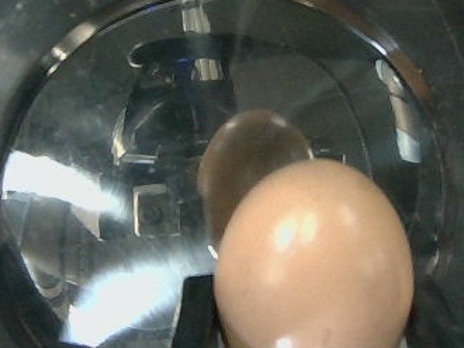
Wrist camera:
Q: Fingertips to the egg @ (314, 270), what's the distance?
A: 0.040 meters
